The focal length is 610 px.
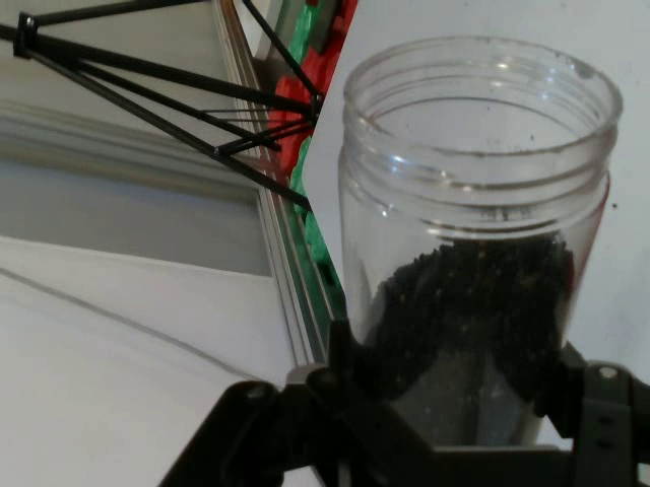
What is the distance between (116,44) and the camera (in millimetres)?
1717

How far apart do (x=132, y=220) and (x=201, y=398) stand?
0.393m

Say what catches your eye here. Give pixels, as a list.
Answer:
- jar (478, 224)

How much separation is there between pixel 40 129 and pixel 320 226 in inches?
22.91

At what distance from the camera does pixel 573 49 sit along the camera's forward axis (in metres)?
0.390

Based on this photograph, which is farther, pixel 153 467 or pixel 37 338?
pixel 37 338

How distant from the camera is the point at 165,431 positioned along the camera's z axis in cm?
71.0

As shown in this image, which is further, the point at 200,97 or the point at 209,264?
the point at 200,97

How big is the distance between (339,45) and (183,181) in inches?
15.52

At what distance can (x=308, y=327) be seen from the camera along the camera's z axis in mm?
821

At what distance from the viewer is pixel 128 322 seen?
2.724 ft

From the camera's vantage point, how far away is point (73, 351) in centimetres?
76.1

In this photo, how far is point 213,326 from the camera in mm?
877

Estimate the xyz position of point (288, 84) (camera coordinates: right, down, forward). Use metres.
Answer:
(-0.076, -0.335, 1.294)

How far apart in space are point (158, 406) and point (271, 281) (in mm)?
330

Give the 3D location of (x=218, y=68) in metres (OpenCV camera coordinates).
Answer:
(-0.321, -0.531, 1.867)

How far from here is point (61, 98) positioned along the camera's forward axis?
119.1cm
